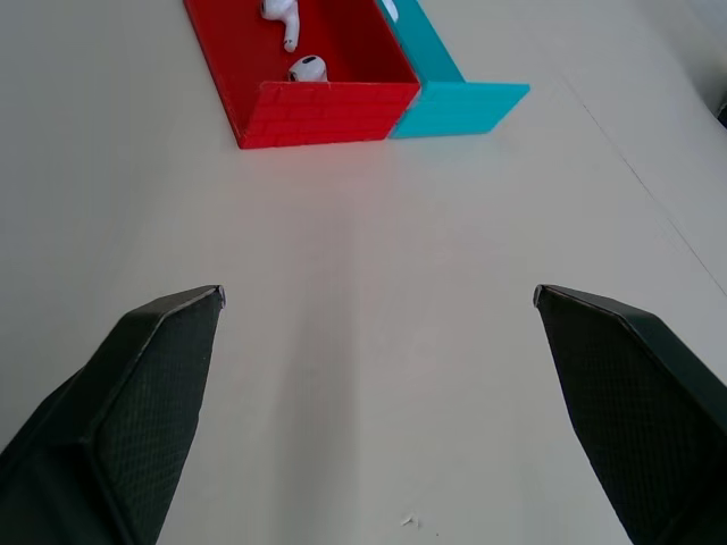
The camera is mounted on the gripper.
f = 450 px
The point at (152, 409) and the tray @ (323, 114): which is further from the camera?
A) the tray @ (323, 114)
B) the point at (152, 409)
A) the tray @ (323, 114)
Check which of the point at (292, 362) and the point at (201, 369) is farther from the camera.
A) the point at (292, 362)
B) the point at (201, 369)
A) the point at (292, 362)
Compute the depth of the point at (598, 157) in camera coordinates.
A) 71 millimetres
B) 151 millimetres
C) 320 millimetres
C) 320 millimetres
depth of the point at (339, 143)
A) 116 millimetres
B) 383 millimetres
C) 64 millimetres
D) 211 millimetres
D) 211 millimetres
